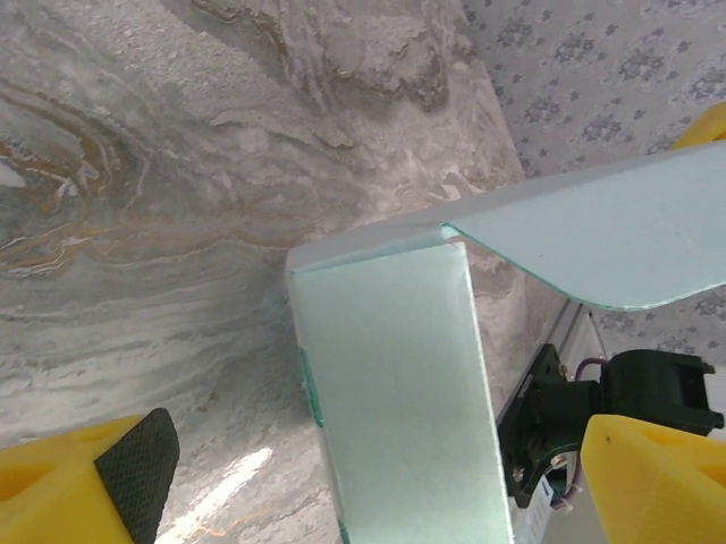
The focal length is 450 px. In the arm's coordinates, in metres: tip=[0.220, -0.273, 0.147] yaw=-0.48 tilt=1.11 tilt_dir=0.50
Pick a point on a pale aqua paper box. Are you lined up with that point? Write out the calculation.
Pale aqua paper box: at (626, 235)
Where the gripper would land if lowered straight down: (311, 441)
Offset right in the picture ≈ 0.034 m
Offset up in the picture ≈ 0.043 m
Picture right, in the arm's axes = (cos(yaw), sin(yaw)) = (cos(-0.48), sin(-0.48)) = (0.887, -0.462)
Picture up, in the arm's axes = (-sin(yaw), cos(yaw)) = (0.462, 0.887)
Move = offset right × picture right + offset up × picture up = 0.034 × (0.887, -0.462) + 0.043 × (0.462, 0.887) = (0.050, 0.022) m
Target = tip + move = (0.220, -0.273) + (0.050, 0.022) = (0.270, -0.251) m
Length of the move = √(0.050² + 0.022²) = 0.055 m
Lined up (within 0.02 m)? 0.055 ≥ 0.02, so no
